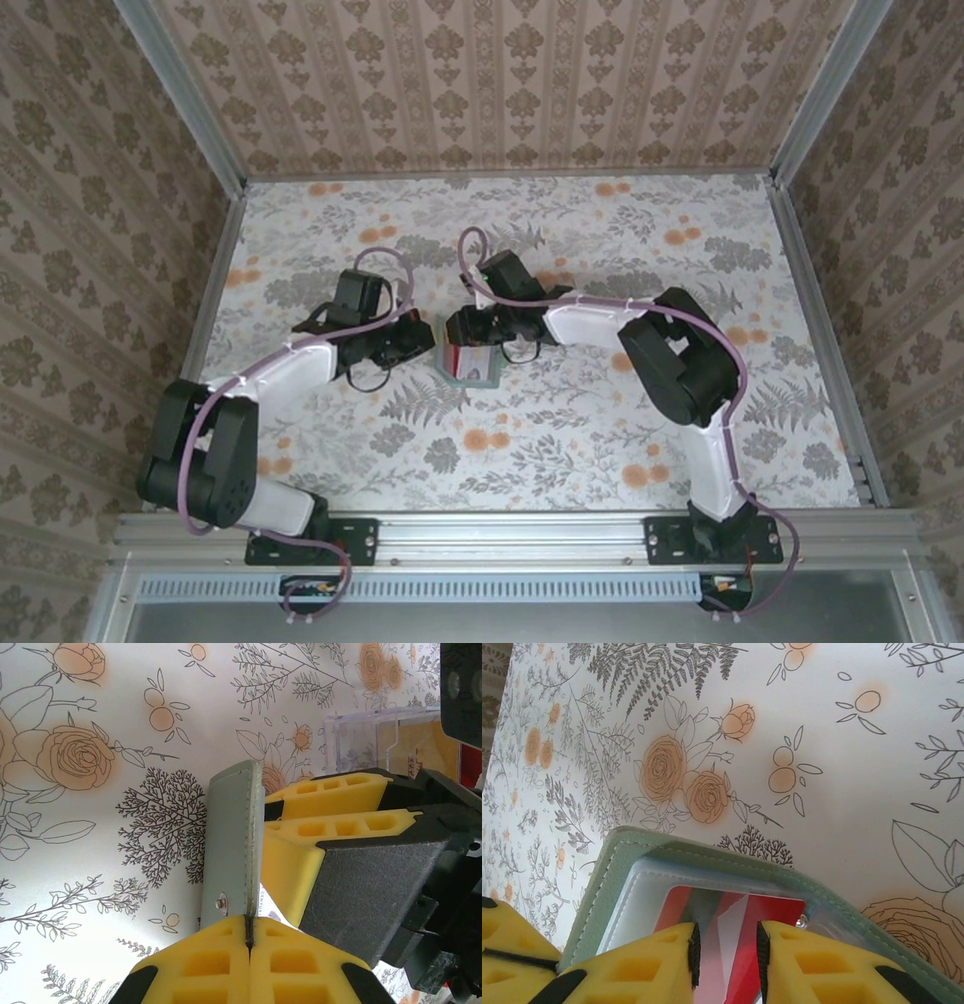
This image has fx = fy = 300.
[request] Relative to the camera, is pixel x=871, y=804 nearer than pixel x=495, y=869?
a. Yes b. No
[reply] a. Yes
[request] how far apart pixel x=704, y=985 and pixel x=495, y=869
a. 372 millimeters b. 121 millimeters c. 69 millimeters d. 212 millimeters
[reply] a. 372 millimeters
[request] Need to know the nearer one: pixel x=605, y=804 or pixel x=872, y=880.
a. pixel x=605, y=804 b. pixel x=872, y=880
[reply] b. pixel x=872, y=880
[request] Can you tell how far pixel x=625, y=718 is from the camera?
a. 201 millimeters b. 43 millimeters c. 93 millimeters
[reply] a. 201 millimeters
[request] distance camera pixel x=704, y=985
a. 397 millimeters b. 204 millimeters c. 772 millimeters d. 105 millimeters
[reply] d. 105 millimeters
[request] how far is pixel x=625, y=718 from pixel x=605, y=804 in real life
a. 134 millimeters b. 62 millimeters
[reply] b. 62 millimeters
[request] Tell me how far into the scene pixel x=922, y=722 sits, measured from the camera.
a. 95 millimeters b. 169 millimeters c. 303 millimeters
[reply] a. 95 millimeters
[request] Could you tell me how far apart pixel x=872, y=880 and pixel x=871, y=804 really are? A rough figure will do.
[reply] 26 millimeters
